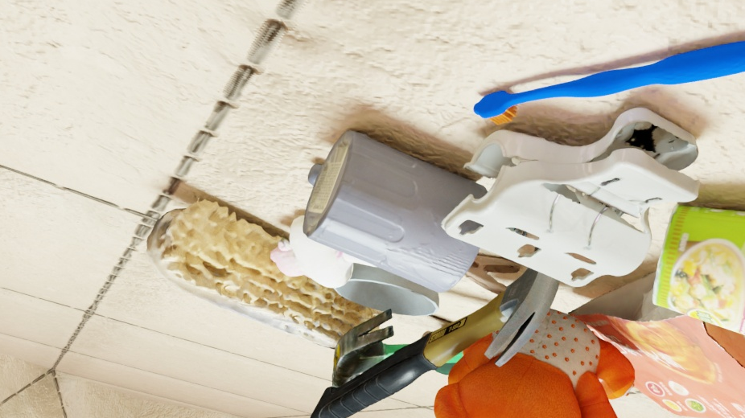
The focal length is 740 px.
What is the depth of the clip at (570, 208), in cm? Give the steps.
Edges: (464, 199), (695, 199)
Real size ≈ 14.4 cm
Size in pixels = 695 − 464 = 231 px
Distance = focal length × real size / size in pixels = 740 × 14.4 / 231 = 46.1 cm
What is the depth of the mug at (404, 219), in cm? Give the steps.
Edges: (309, 178), (478, 249)
Real size ≈ 13.1 cm
Size in pixels = √((478 − 309)² + (249 − 178)²) = 183 px
Distance = focal length × real size / size in pixels = 740 × 13.1 / 183 = 53.0 cm
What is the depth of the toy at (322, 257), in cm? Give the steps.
Edges: (288, 230), (351, 278)
Real size ≈ 7.1 cm
Size in pixels = √((351 − 288)² + (278 − 230)²) = 79 px
Distance = focal length × real size / size in pixels = 740 × 7.1 / 79 = 66.5 cm
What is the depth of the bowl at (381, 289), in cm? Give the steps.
Edges: (349, 278), (436, 310)
Real size ≈ 9.2 cm
Size in pixels = √((436 − 349)² + (310 − 278)²) = 93 px
Distance = focal length × real size / size in pixels = 740 × 9.2 / 93 = 73.2 cm
